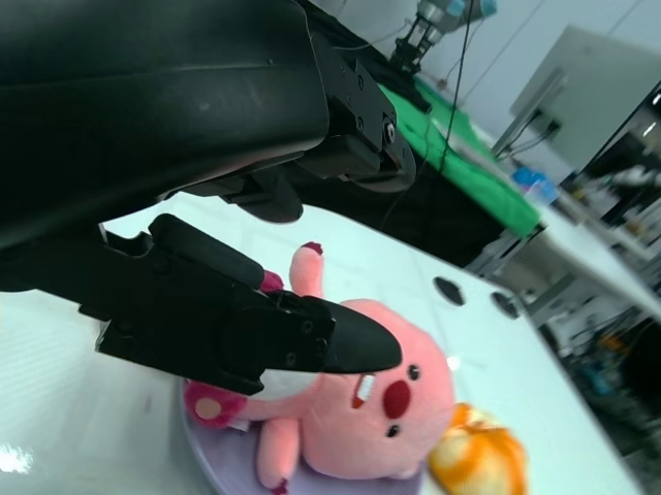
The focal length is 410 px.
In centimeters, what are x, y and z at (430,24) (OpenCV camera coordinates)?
(26.4, -63.0, 114.3)

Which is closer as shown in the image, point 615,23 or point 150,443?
point 150,443

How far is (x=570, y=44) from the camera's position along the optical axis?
4.531 ft

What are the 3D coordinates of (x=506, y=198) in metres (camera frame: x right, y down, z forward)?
(0.388, -0.112, 0.930)

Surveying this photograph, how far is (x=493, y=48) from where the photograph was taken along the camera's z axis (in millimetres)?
1895

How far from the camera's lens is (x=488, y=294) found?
703 mm

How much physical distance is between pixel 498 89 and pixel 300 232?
1.872 m

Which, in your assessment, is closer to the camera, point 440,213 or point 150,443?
point 150,443

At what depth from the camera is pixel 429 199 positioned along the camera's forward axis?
92.1 cm

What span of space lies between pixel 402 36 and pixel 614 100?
0.648 metres

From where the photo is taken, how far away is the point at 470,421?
0.378 m

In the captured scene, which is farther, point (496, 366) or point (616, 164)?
point (616, 164)

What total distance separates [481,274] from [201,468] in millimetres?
952

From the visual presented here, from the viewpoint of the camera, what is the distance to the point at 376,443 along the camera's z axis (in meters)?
0.245

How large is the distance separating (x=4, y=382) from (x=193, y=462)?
4.49 inches

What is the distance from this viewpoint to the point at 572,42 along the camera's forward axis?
137.4 cm

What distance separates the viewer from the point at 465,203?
0.937 meters

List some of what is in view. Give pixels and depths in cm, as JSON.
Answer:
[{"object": "plate", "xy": [222, 458], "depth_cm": 25.0}, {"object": "doll", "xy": [362, 414], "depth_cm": 24.1}]
